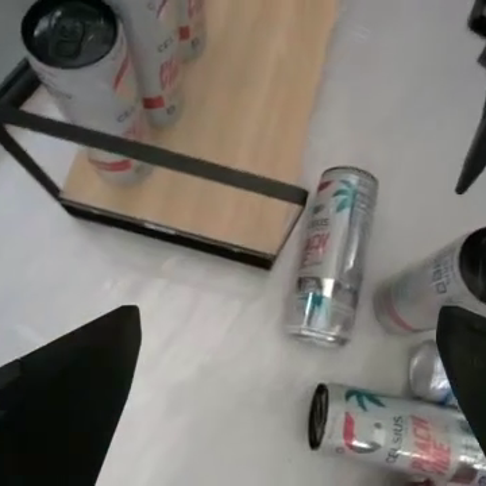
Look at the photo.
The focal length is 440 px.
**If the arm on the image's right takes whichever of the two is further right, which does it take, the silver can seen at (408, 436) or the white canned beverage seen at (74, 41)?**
The silver can.

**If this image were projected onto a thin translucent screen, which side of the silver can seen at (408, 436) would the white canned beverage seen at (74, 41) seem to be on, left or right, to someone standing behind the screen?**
Right.

